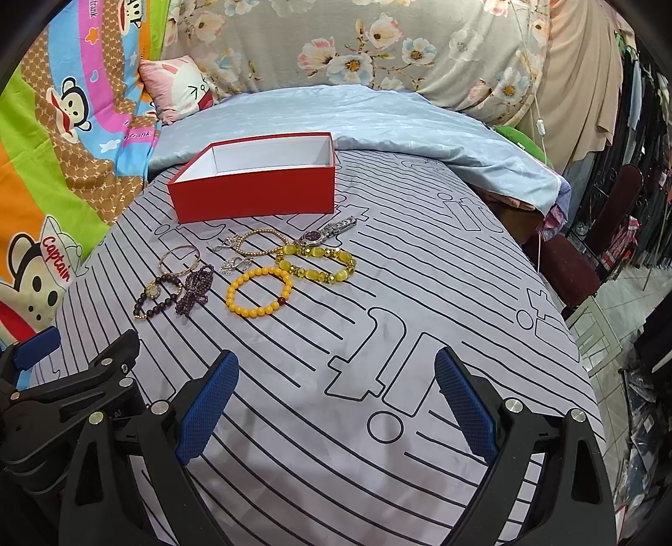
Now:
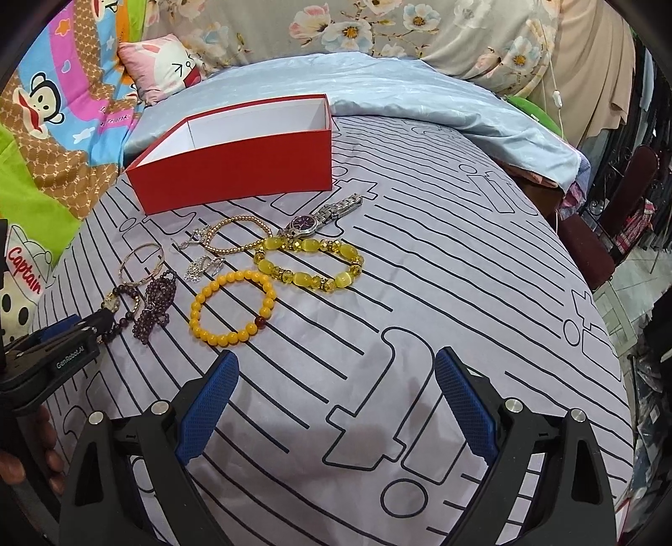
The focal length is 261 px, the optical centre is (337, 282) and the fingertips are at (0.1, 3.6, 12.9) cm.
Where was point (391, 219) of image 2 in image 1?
[378, 235]
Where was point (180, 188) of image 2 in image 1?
[211, 205]
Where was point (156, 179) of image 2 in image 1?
[189, 196]
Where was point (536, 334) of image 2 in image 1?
[491, 318]
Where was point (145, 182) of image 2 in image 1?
[180, 197]
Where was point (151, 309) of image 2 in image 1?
[193, 291]
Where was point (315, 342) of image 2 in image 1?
[321, 315]
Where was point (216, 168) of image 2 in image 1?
[244, 191]
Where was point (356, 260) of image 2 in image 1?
[350, 262]
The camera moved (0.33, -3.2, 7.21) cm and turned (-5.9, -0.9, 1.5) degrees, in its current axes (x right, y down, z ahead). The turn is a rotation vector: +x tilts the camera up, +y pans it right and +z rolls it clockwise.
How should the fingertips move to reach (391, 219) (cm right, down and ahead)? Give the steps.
In image 1: (378, 235)
Lens distortion: too large to triangulate
Estimated depth ~ 22.9 cm
Right of the camera ~ 4.9 cm
Down from the camera ~ -5.7 cm
From the fingertips = (right, down, depth) - fingertips = (4.9, -5.7, 22.9) - (0.1, 3.6, 12.9) = (4.8, -9.3, 10.0) cm
If I closed now, would that point be between the fingertips? no
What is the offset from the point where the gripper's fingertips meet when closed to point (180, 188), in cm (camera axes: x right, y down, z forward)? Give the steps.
In image 1: (211, 205)
Lens distortion: too large to triangulate
Estimated depth ~ 22.9 cm
Right of the camera ~ -16.8 cm
Down from the camera ~ -10.0 cm
From the fingertips = (right, down, depth) - fingertips = (-16.8, -10.0, 22.9) - (0.1, 3.6, 12.9) = (-16.9, -13.6, 10.0) cm
If I closed now, would that point be between the fingertips? no
